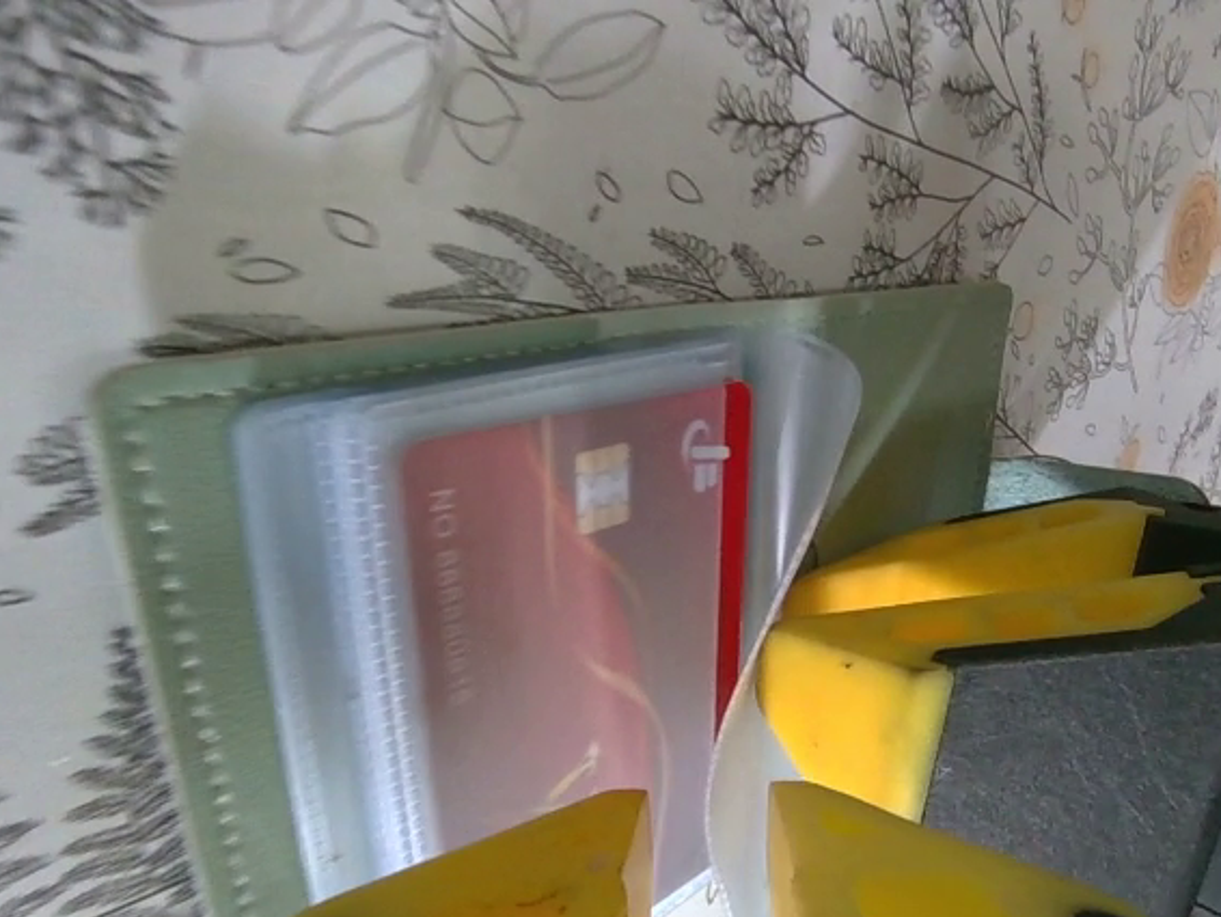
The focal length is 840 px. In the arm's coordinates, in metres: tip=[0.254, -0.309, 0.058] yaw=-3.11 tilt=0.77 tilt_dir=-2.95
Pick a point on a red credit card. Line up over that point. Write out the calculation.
Red credit card: at (566, 540)
Going straight down, the gripper lands at: (539, 708)
Error right in the image ≈ 0.006 m
Error up in the image ≈ 0.024 m
Image right, in the arm's axes = (cos(yaw), sin(yaw)) = (cos(-3.11), sin(-3.11)) = (-1.000, -0.032)
Image up, in the arm's axes = (-sin(yaw), cos(yaw)) = (0.032, -1.000)
Move = error right * image right + error up * image up = 0.006 * (-1.000, -0.032) + 0.024 * (0.032, -1.000) = (-0.005, -0.024) m
New position = tip + move = (0.254, -0.309) + (-0.005, -0.024) = (0.249, -0.333) m
Length of the move = sqrt((-0.005)^2 + (-0.024)^2) = 0.025 m
Lined up before the move (within 0.02 m)? 0.025 >= 0.02, so no
